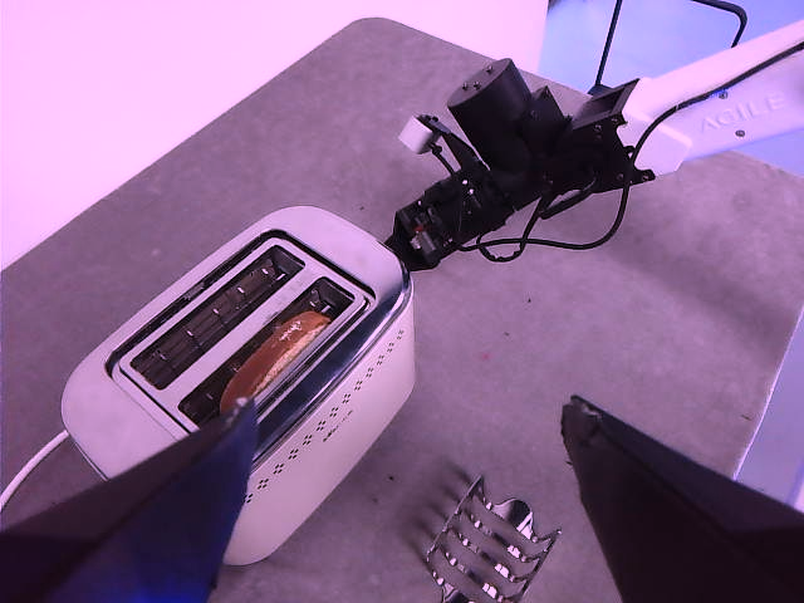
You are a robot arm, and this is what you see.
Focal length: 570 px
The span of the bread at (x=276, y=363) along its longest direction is 9.6 cm.
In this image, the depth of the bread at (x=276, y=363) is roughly 39.5 cm.
